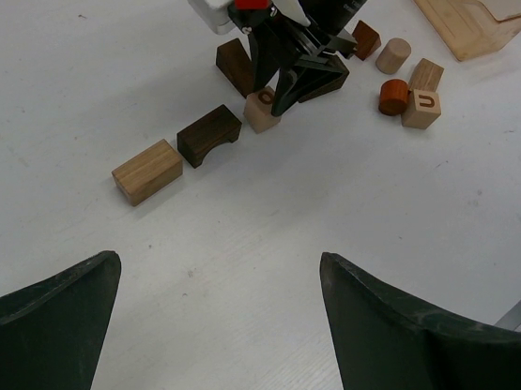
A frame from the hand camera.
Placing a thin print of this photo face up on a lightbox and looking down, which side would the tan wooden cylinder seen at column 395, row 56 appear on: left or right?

right

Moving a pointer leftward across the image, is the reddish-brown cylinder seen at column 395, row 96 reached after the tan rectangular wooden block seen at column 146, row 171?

no

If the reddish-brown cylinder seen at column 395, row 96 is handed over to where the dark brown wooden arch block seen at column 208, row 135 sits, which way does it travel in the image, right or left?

left

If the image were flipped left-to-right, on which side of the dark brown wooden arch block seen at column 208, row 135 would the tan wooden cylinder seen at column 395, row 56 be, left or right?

left

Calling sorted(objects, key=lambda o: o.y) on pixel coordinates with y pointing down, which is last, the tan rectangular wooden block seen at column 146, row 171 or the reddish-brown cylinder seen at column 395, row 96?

the tan rectangular wooden block

